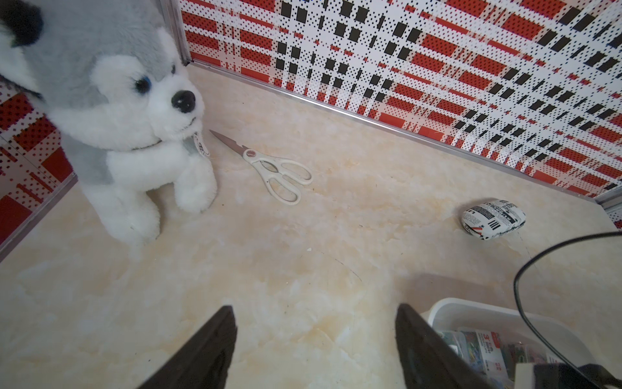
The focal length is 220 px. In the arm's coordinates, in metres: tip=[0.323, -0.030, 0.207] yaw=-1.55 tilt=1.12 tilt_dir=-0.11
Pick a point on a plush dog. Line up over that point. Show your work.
Plush dog: pixel (89, 54)
Going straight down, the gripper lands at: (269, 344)
Offset right in the picture ≈ -0.148 m
Offset up in the picture ≈ 0.131 m
Picture right, in the arm's axes = (cos(yaw), sin(yaw)) = (cos(-1.55), sin(-1.55)) = (0.021, -1.000)
Picture up, in the arm's axes = (-sin(yaw), cos(yaw)) = (1.000, 0.021)
Move = offset right × picture right + offset up × picture up = -0.148 × (0.021, -1.000) + 0.131 × (1.000, 0.021) = (0.128, 0.151) m
New position = tip + move = (0.323, -0.030) + (0.128, 0.151) = (0.451, 0.121) m
Length of the move = √(0.128² + 0.151²) = 0.198 m
Lined up before moving (within 0.02 m)? 0.198 ≥ 0.02, so no
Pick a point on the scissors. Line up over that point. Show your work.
Scissors: pixel (269, 165)
Going straight down, the gripper lands at: (269, 344)
Offset right in the picture ≈ -0.030 m
Offset up in the picture ≈ 0.242 m
Picture right, in the arm's axes = (cos(yaw), sin(yaw)) = (cos(-1.55), sin(-1.55)) = (0.021, -1.000)
Picture up, in the arm's axes = (-sin(yaw), cos(yaw)) = (1.000, 0.021)
Move = offset right × picture right + offset up × picture up = -0.030 × (0.021, -1.000) + 0.242 × (1.000, 0.021) = (0.241, 0.035) m
New position = tip + move = (0.323, -0.030) + (0.241, 0.035) = (0.564, 0.005) m
Length of the move = √(0.241² + 0.035²) = 0.244 m
Lined up before moving (within 0.02 m)? 0.244 ≥ 0.02, so no
